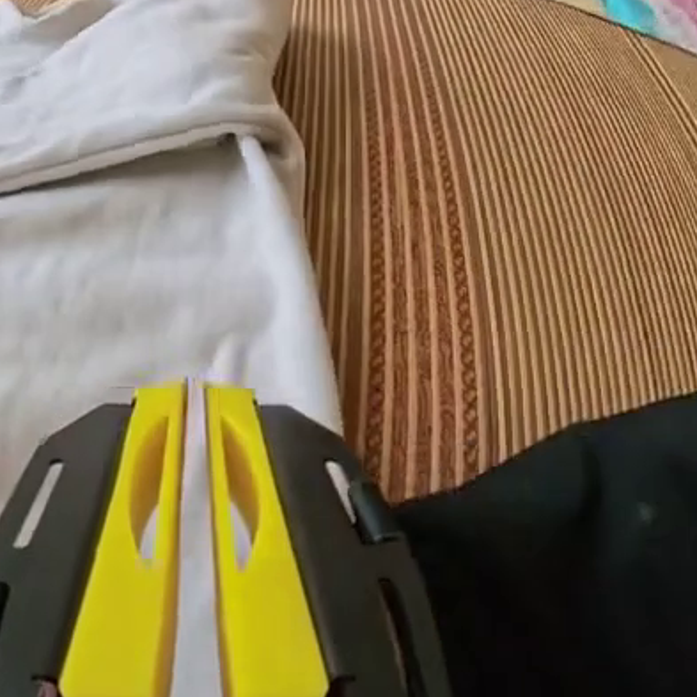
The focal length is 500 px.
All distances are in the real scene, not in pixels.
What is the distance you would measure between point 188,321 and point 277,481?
170 mm

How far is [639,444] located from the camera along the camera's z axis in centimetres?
20.5

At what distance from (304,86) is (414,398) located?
0.257 meters

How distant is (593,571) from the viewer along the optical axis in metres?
0.175

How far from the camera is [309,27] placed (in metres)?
0.406

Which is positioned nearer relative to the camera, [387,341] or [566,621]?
[566,621]

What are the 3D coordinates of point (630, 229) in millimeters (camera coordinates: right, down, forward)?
(207, -87, 342)

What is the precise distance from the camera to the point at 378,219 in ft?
0.988

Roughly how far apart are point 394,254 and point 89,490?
0.238 metres

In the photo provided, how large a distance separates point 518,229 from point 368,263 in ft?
0.354

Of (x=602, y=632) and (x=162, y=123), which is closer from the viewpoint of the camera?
(x=602, y=632)

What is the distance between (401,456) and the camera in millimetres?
236

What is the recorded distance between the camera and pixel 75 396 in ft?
0.710

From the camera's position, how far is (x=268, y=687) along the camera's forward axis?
0.184 ft

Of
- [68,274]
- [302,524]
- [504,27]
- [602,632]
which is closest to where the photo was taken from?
[302,524]

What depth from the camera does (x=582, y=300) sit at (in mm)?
301

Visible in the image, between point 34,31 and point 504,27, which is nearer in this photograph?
point 34,31

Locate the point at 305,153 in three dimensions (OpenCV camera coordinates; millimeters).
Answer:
(-23, -129, 324)

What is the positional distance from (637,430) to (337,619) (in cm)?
19.3

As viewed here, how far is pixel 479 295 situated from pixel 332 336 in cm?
9.1

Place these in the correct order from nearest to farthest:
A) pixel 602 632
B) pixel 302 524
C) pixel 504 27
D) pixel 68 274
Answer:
pixel 302 524 < pixel 602 632 < pixel 68 274 < pixel 504 27

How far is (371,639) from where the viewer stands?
0.066 meters

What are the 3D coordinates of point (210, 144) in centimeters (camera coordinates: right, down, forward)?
(-7.7, -12.5, 28.5)
